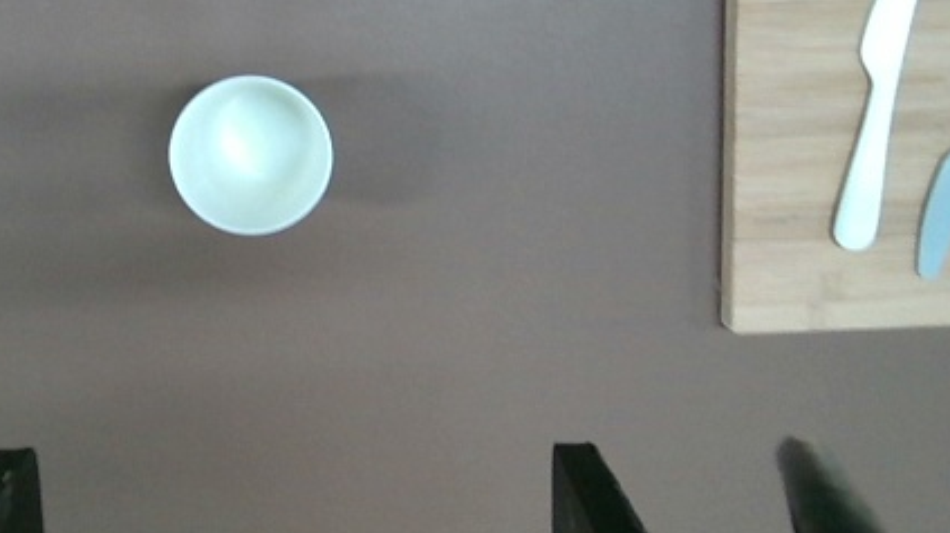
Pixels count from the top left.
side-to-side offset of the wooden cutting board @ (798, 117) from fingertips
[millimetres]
260 right

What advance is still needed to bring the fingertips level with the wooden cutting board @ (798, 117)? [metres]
0.317

